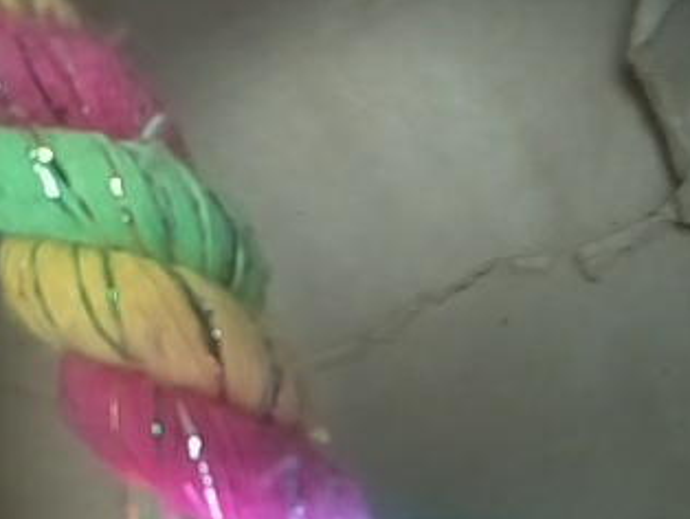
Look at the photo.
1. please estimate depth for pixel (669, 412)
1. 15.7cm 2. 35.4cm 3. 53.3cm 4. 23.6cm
1
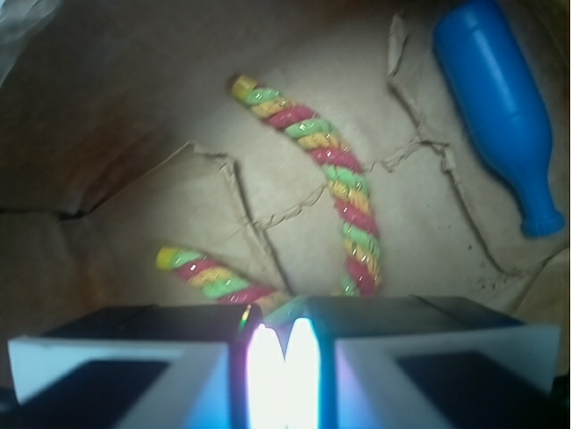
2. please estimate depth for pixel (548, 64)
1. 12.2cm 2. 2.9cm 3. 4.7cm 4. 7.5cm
1
